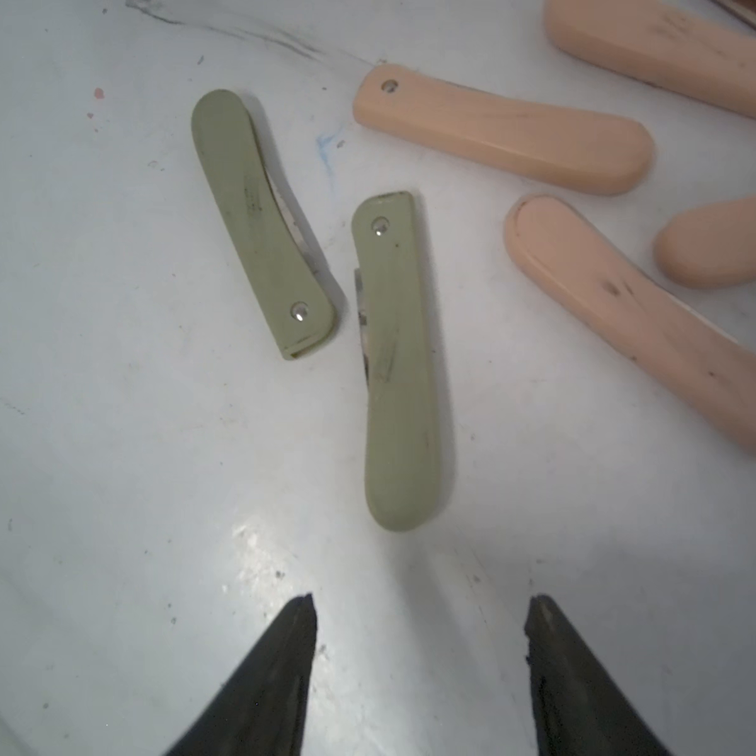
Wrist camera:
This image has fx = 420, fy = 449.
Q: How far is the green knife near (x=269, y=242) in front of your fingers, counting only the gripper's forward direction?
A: 82 mm
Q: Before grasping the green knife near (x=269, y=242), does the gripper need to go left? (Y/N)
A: Y
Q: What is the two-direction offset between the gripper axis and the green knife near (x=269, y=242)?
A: 51 mm left and 62 mm up
